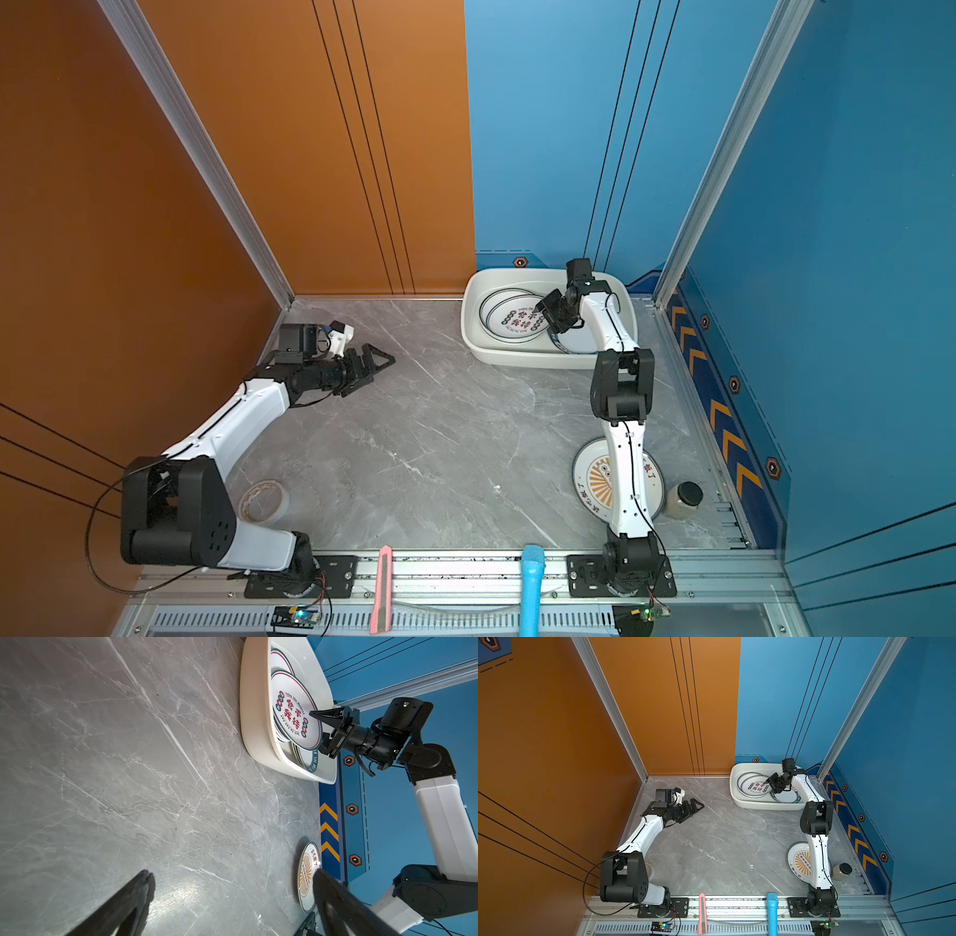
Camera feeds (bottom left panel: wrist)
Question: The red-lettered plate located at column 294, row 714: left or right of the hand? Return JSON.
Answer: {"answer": "right"}

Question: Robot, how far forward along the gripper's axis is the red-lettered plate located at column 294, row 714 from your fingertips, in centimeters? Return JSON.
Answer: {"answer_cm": 39.5}

